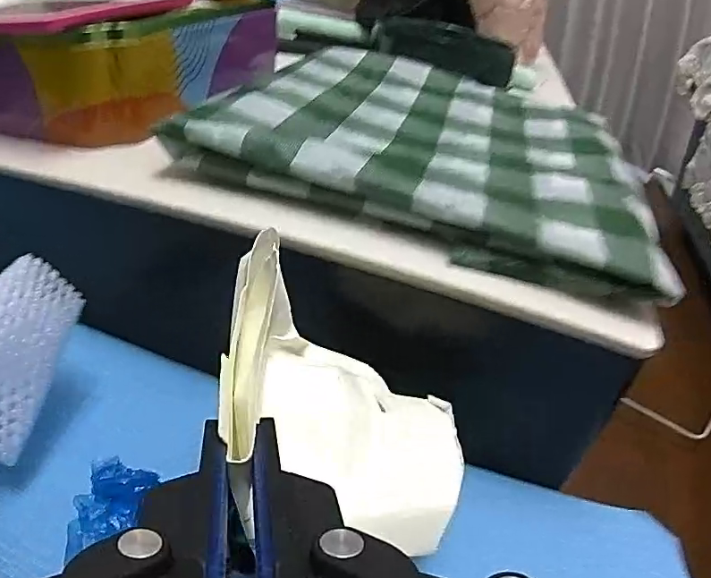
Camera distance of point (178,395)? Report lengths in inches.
About 10.9 in.
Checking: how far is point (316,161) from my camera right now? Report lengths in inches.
About 9.6 in.
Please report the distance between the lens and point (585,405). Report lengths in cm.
About 23.5 cm.
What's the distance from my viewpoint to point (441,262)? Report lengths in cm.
About 23.5 cm.
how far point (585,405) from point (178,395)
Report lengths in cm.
About 20.5 cm.
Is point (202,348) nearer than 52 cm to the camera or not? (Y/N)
Y.
